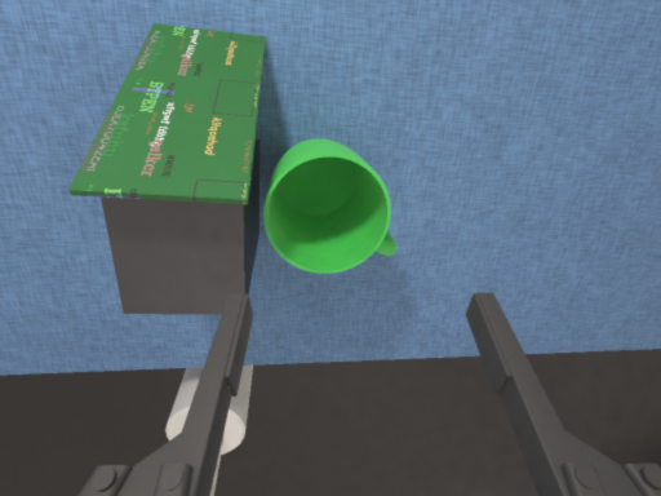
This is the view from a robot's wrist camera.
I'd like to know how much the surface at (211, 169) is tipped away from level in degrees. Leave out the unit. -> 60
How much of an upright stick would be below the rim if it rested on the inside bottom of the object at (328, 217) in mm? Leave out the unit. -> 94
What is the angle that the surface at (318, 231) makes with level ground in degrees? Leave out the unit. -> 85
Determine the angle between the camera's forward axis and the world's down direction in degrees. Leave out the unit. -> 27
